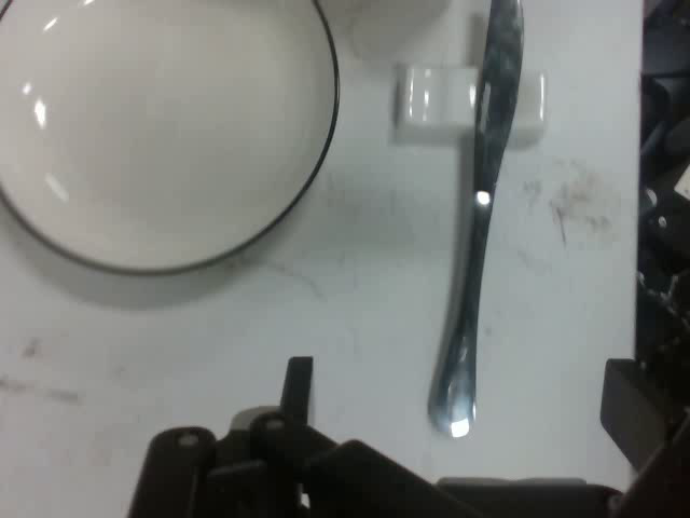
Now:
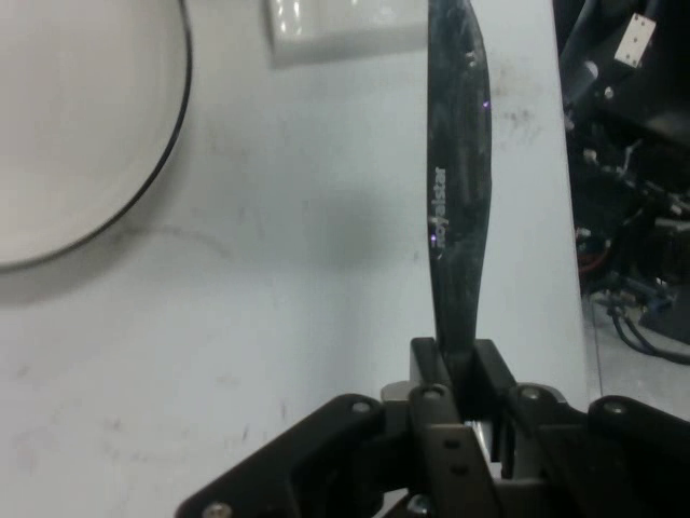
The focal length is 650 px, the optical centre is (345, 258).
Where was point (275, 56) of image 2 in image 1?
[397, 134]
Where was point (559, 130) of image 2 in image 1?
[632, 240]
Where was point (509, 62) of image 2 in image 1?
[597, 174]
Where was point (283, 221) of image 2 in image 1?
[377, 275]
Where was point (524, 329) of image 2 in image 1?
[578, 413]
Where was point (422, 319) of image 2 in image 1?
[486, 386]
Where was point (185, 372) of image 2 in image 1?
[266, 394]
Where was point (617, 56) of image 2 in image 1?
[676, 189]
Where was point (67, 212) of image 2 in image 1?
[198, 234]
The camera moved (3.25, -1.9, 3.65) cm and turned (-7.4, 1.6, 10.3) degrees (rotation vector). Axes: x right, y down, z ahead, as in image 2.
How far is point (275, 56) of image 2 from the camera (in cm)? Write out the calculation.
Same point in image 1: (397, 134)
Lens distortion: small
Without the rotation = (397, 134) rotated by (7.4, -1.6, -10.3) degrees = (349, 39)
Parallax in x = 349 − 275 = 74 px
Pixels from centre = 349 − 345 = 4 px
Depth = (focal length × move right − pixels from centre × move ahead) ÷ parallax = (650 × 3.25 − 4 × 3.65) ÷ 74 = (2112.5 − 14.6) ÷ 74 = 2097.9 ÷ 74 = 28.4 cm
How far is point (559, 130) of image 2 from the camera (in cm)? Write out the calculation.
Same point in image 1: (632, 240)
Lens distortion: small
Without the rotation = (632, 240) rotated by (7.4, -1.6, -10.3) degrees = (600, 106)
Parallax in x = 600 − 559 = 41 px
Pixels from centre = 600 − 345 = 255 px
Depth = (focal length × move right − pixels from centre × move ahead) ÷ parallax = (650 × 3.25 − 255 × 3.65) ÷ 41 = (2112.5 − 930.75) ÷ 41 = 1181.75 ÷ 41 = 28.8 cm
